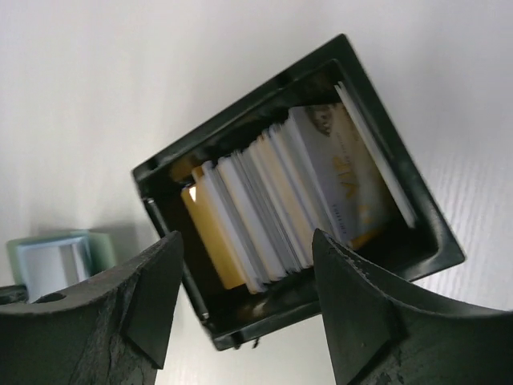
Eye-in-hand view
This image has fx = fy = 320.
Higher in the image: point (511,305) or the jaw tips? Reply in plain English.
The jaw tips are higher in the image.
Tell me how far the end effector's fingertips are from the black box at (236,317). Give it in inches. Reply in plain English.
The black box at (236,317) sits 3.1 in from the gripper's fingertips.
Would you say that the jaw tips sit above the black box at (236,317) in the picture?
Yes.
